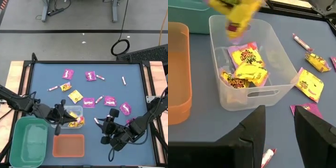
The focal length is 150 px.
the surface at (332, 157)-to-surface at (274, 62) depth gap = 286 millimetres.
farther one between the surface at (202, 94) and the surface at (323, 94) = The surface at (323, 94).
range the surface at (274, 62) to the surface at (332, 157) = 297 millimetres.
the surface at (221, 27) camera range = 346 millimetres.
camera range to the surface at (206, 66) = 341 millimetres.
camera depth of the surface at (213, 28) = 336 millimetres.
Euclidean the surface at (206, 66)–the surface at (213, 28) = 84 millimetres.
